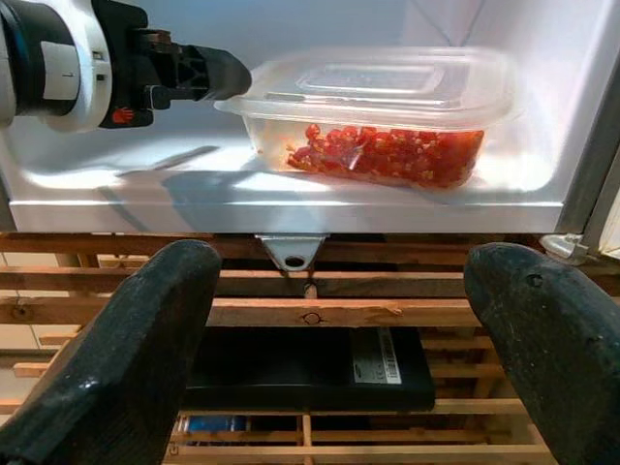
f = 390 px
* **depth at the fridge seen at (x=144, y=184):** 0.253 meters
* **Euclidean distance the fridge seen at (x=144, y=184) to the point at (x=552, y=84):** 0.261 meters
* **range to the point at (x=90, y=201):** 0.256 meters
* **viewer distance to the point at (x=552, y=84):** 0.232 meters
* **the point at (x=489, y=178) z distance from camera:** 0.253 meters
